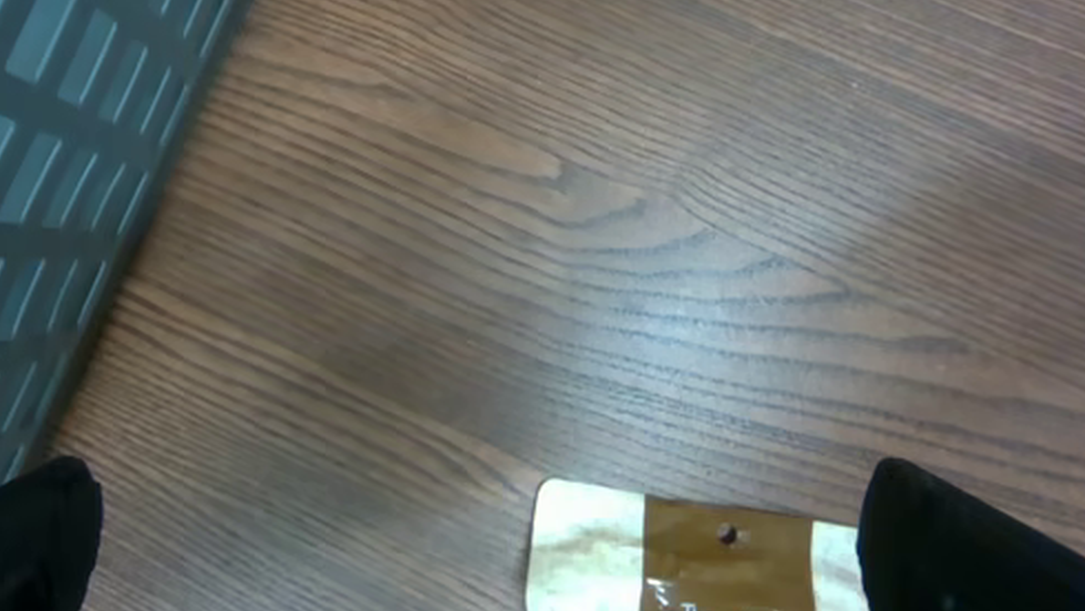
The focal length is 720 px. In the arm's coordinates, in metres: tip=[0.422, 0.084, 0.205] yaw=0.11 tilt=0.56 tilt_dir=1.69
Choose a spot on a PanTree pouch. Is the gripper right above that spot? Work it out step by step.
PanTree pouch: at (656, 572)
Spot straight below the gripper: (469, 377)
Gap right in the picture ≈ 0.073 m
Gap up in the picture ≈ -0.074 m
Picture right, in the arm's axes = (cos(yaw), sin(yaw)) = (cos(0.11), sin(0.11)) = (0.994, 0.110)
Picture up, in the arm's axes = (-sin(yaw), cos(yaw)) = (-0.110, 0.994)
Move = gap right × picture right + gap up × picture up = 0.073 × (0.994, 0.110) + (-0.074) × (-0.110, 0.994) = (0.081, -0.066) m
New position = tip + move = (0.422, 0.084) + (0.081, -0.066) = (0.503, 0.018) m
Length of the move = √(0.081² + (-0.066)²) = 0.104 m
Lined up (within 0.02 m)? 0.104 ≥ 0.02, so no
